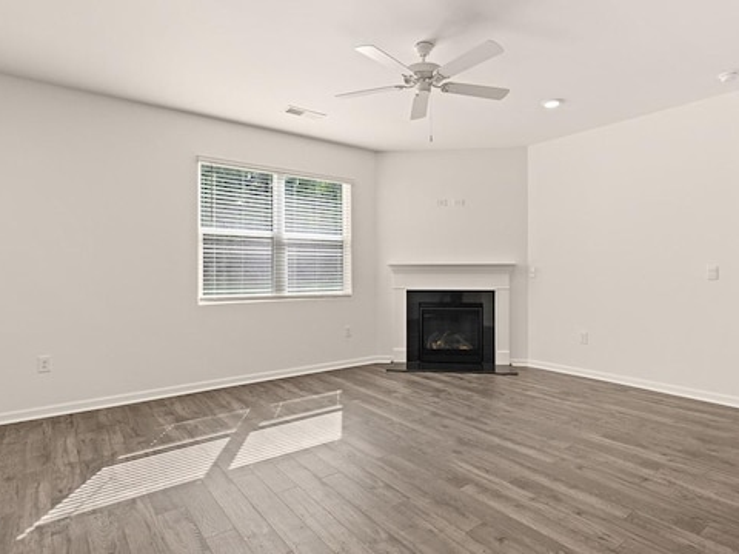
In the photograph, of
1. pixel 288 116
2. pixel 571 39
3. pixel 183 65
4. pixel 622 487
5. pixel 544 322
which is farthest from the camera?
pixel 544 322

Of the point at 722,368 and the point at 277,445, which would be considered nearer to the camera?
the point at 277,445

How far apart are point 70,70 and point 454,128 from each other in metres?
3.36

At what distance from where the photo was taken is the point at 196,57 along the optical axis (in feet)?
10.7

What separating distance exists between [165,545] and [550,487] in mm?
1873

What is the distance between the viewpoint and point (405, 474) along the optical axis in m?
2.59

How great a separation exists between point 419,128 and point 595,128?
1.89 metres

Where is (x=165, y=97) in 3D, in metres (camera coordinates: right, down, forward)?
(-1.75, -1.55, 4.06)

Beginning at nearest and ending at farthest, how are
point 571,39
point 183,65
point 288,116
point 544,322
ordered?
point 571,39 < point 183,65 < point 288,116 < point 544,322

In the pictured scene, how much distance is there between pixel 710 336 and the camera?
383 cm

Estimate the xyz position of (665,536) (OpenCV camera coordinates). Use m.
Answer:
(1.30, 1.13, 1.90)

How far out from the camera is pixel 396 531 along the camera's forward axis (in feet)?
6.68

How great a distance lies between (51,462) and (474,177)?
4.83 m

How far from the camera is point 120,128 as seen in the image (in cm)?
411

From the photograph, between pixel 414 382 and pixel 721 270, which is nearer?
pixel 721 270

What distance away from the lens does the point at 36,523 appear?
7.21ft

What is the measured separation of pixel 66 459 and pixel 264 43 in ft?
9.53

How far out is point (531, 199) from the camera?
5453 millimetres

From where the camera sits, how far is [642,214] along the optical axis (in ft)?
14.3

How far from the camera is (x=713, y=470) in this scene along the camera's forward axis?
251 cm

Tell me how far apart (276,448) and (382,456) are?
71 cm

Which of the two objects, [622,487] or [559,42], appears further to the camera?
[559,42]

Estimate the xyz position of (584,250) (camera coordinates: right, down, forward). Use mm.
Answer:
(2383, -299, 4883)
